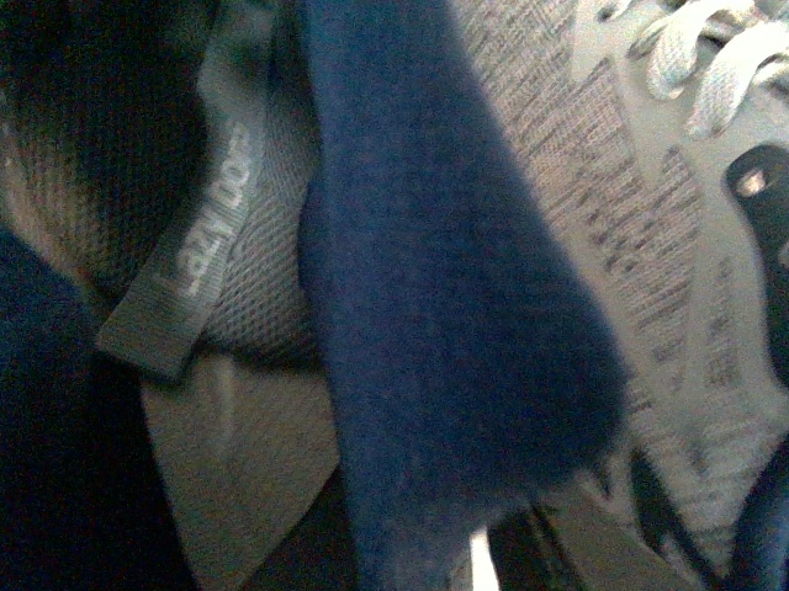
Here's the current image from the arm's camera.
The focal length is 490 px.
tool tip to the sneaker at (642,113) along axis	22mm
the sneaker at (642,113) lateral position vs fingertips	right: 39mm
